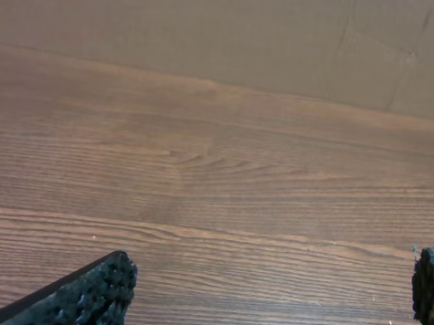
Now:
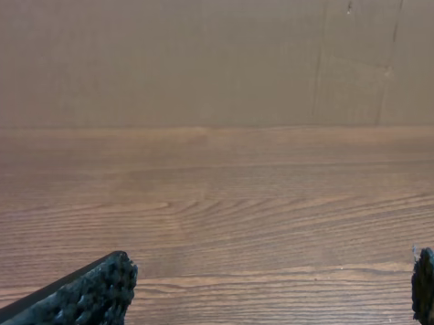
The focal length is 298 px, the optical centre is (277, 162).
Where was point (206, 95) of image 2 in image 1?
[221, 48]
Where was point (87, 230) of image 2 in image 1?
[86, 165]
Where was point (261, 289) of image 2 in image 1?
[255, 251]
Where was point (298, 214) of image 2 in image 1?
[299, 184]
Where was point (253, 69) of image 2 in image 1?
[275, 30]
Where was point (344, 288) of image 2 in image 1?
[335, 262]
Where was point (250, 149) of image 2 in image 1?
[259, 112]
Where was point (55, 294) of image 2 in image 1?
on the gripper
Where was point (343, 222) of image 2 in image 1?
[341, 200]
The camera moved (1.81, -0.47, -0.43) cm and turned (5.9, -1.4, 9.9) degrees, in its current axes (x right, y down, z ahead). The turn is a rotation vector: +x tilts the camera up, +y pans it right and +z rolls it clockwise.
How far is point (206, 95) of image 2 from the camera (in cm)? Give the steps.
Match in image 1: (221, 48)
Lens distortion: small
With the camera's turn undone = (221, 48) rotated by (-5.9, 1.4, -9.9) degrees = (215, 92)
Disparity in x = 215 - 206 = 9 px, too small to triangulate
Depth by eye ≈ 58.9 cm
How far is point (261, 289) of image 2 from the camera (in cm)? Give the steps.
Match in image 1: (255, 251)
Lens distortion: small
With the camera's turn undone = (255, 251) rotated by (-5.9, 1.4, -9.9) degrees = (280, 287)
Disparity in x = 280 - 261 = 19 px
Pixels from centre = 280 - 277 = 3 px
Depth = (focal length × move right - pixels from centre × move ahead) / disparity = (298 × 1.81 - 3 × (-0.43)) / 19 = (539.38 - (-1.29)) / 19 = 540.67 / 19 = 28.5 cm
